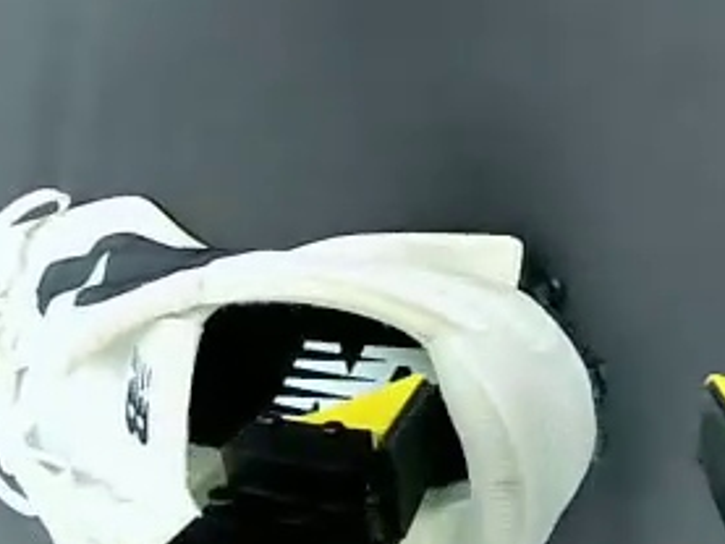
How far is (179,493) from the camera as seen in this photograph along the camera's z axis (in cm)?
11.9

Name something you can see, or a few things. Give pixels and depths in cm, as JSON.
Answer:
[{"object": "shoe", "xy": [166, 323], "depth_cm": 12.6}]

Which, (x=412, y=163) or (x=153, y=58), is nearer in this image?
(x=412, y=163)

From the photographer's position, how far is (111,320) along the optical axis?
4.94 inches

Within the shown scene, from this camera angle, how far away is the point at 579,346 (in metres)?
0.189

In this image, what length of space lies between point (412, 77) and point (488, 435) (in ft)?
0.471

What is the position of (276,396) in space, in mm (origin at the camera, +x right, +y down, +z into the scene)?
(-31, 41, 180)

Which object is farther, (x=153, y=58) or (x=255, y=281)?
(x=153, y=58)

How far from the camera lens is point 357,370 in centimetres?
16.8

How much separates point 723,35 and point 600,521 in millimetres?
207

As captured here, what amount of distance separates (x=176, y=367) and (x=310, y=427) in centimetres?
5.1

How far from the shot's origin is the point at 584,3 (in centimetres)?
17.9

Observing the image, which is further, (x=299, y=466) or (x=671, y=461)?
(x=671, y=461)

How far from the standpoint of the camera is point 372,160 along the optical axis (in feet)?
0.663

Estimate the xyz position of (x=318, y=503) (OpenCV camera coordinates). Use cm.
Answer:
(-0.9, 3.4, 7.7)

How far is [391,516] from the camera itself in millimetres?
83

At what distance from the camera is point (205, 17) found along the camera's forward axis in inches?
8.52

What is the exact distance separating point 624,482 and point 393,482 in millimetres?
150
